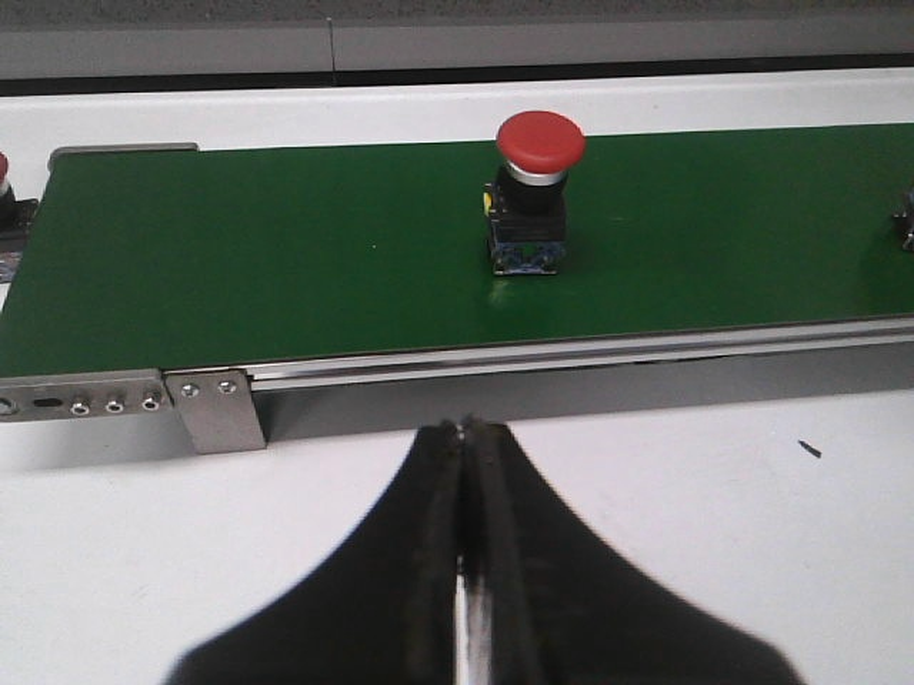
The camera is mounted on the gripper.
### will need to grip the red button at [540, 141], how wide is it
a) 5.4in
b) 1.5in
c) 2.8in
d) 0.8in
b

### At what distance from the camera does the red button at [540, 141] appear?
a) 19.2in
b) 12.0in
b

